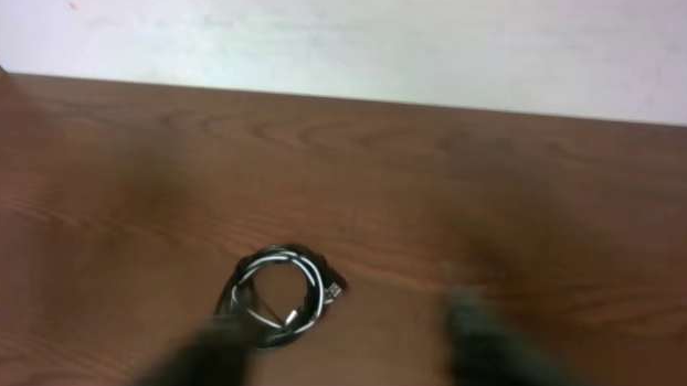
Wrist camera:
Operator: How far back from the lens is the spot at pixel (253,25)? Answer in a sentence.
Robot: The spot at pixel (253,25) sits about 60.0 cm away.
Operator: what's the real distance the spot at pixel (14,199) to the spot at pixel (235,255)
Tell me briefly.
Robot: Best guess: 44.0 cm.
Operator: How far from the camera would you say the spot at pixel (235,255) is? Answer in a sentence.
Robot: The spot at pixel (235,255) sits about 50.3 cm away.
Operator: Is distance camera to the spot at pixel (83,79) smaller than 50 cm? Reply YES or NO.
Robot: NO.
